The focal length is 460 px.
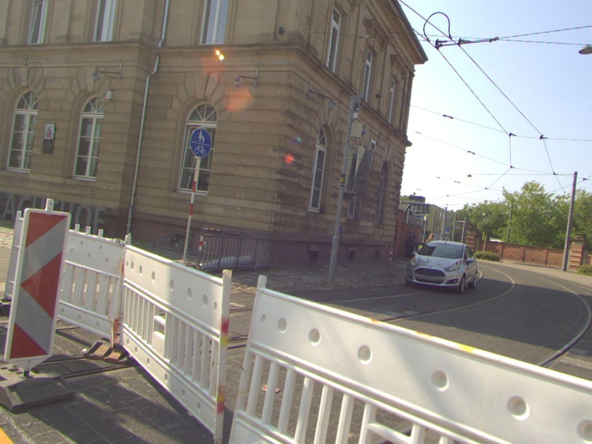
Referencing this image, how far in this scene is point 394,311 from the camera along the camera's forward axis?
8476mm

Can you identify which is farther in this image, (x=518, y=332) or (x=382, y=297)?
(x=382, y=297)

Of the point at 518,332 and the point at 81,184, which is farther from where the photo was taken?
the point at 81,184

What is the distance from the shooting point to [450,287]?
1270cm

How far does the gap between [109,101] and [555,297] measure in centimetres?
1574

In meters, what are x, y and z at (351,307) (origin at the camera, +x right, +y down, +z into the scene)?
(1.04, 1.52, 8.43)

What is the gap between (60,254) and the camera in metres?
3.56

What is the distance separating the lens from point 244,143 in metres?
13.4

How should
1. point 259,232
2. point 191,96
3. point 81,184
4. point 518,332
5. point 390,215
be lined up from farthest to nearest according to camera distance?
point 390,215
point 81,184
point 191,96
point 259,232
point 518,332

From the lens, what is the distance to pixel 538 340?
24.1 feet

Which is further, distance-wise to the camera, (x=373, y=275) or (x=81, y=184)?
(x=81, y=184)

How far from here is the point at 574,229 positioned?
2002 inches

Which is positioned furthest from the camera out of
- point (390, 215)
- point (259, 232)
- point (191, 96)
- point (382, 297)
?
point (390, 215)

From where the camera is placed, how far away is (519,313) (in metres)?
10.1

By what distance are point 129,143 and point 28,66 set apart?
5549 millimetres

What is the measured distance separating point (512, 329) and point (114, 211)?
11.8 meters

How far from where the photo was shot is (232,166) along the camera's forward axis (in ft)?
44.3

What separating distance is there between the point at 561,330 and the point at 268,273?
669 centimetres

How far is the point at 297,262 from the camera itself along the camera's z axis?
1403 cm

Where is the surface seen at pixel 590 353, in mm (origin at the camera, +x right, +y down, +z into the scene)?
(4624, 1983, 6806)

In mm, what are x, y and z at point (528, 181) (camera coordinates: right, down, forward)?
(29309, -4889, 55578)

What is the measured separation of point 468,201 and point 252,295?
47.1 metres

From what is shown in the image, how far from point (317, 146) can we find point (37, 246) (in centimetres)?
1233
